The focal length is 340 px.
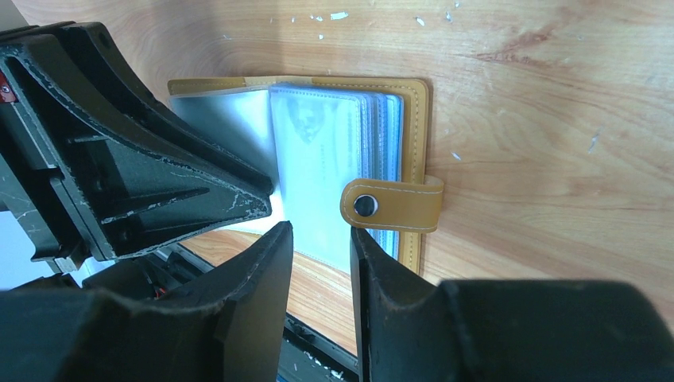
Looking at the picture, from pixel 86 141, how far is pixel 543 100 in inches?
7.03

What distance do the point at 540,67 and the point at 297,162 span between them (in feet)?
0.36

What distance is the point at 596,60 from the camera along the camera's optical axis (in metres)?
0.10

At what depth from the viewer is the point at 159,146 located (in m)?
0.15

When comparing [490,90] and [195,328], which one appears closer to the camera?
[195,328]

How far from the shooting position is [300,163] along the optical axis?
175mm

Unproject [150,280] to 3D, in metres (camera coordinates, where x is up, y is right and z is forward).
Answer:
(-0.106, -0.213, 0.394)

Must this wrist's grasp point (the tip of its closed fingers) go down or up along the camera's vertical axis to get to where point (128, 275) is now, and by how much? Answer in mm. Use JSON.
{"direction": "down", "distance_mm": 79}

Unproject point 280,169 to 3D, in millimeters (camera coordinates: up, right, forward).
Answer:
(10, -29, 186)

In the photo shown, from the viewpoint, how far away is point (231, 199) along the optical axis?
178 millimetres

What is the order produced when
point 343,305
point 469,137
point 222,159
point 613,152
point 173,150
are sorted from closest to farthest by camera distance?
point 613,152
point 469,137
point 173,150
point 222,159
point 343,305

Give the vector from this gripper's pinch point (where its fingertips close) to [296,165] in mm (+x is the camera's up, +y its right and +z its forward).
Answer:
(30, -13, 27)

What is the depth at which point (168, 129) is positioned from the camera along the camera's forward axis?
6.89 inches

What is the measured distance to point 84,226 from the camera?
15.4cm

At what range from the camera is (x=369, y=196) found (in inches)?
5.47

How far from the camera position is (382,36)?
0.460 feet

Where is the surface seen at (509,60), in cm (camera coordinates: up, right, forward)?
(4.4, 6.1, 11.7)

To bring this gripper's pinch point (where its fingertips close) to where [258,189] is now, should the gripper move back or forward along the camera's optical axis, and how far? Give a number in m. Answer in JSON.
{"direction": "forward", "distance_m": 0.035}

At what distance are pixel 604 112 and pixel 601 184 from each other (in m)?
0.02

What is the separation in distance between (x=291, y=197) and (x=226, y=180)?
0.121ft

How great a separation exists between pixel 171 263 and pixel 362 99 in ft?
1.05

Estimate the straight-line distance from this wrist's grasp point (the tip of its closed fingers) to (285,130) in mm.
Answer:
56

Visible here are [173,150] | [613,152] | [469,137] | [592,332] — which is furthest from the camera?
[173,150]

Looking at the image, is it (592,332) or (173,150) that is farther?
(173,150)

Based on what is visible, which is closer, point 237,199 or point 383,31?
point 383,31

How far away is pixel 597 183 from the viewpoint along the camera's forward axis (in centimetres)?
11.5

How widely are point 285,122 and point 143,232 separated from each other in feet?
0.31
